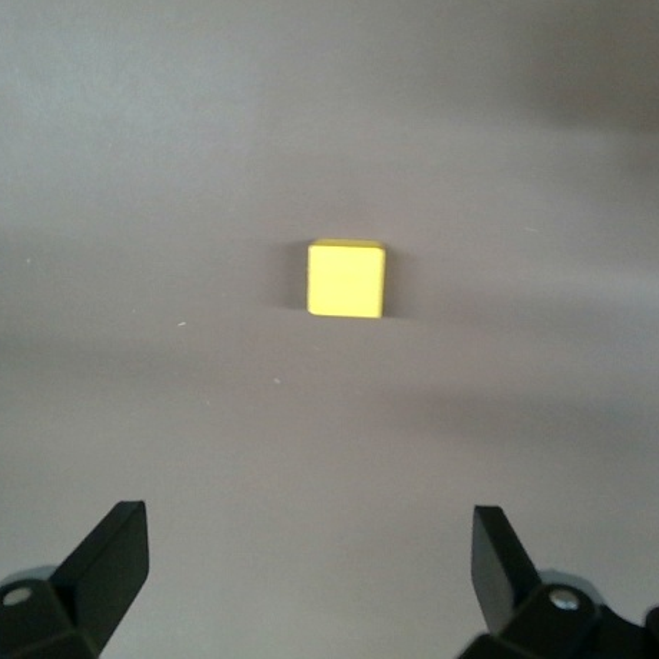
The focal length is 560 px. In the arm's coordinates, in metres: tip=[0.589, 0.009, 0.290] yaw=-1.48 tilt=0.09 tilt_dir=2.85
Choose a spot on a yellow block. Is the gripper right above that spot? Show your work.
Yellow block: pixel (345, 268)
Spot straight below the gripper: (346, 320)
Offset right in the image ≈ 0.002 m
Offset up in the image ≈ 0.047 m
Image right, in the arm's axes = (cos(yaw), sin(yaw)) = (cos(-1.48), sin(-1.48)) = (0.091, -0.996)
Image up, in the arm's axes = (-sin(yaw), cos(yaw)) = (0.996, 0.091)
Move = offset right × image right + offset up × image up = 0.002 × (0.091, -0.996) + 0.047 × (0.996, 0.091) = (0.047, 0.002) m
Target = tip + move = (0.589, 0.009) + (0.047, 0.002) = (0.636, 0.011) m
Distance to move = √(0.047² + 0.002²) = 0.047 m
Lined up (within 0.02 m)? 0.047 ≥ 0.02, so no
